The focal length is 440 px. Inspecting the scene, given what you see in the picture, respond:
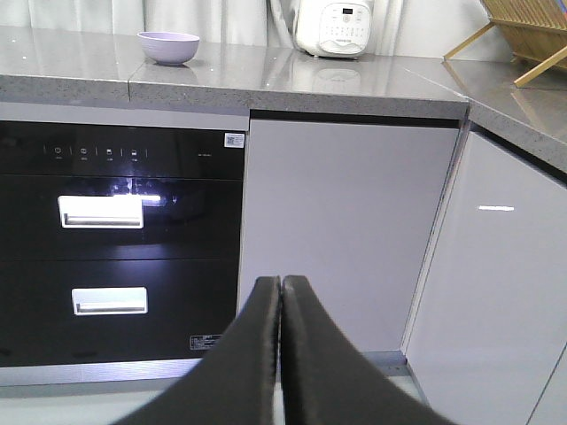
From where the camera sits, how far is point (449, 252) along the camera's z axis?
1.014m

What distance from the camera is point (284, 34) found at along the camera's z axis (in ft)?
4.702

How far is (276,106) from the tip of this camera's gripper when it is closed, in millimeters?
786

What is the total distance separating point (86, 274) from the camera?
1013mm

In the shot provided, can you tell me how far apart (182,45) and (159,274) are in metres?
0.519

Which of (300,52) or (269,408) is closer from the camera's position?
(269,408)

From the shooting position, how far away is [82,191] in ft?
3.014

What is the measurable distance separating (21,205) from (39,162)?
109mm

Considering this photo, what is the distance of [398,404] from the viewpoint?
65mm

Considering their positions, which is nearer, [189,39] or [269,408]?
[269,408]

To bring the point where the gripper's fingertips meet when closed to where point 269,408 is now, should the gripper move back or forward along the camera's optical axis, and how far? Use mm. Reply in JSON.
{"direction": "back", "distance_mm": 57}

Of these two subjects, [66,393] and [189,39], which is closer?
[189,39]

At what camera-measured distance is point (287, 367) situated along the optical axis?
0.095 meters

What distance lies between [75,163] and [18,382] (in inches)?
25.58

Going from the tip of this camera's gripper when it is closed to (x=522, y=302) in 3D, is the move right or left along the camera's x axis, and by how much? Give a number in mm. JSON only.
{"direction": "right", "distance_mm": 413}

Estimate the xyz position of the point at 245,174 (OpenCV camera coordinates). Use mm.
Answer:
(-82, -52, 951)

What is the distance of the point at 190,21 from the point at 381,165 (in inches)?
31.76

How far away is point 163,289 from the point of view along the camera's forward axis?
1062mm

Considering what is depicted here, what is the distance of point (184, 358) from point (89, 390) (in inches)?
10.55

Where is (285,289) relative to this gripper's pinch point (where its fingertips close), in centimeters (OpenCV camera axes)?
(0.0, -0.8, -1.2)

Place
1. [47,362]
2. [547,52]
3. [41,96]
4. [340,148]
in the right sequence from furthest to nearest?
[547,52] > [47,362] > [340,148] > [41,96]

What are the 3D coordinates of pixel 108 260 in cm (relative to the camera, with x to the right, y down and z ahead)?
(-39.5, 13.9, 100.4)

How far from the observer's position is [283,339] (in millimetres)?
100

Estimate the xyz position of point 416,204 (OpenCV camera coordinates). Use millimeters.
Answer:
(310, 12, 1038)

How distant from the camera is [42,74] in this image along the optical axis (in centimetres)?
80.1

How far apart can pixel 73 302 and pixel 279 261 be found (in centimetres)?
48.9

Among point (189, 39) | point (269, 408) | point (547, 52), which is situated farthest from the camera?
point (547, 52)
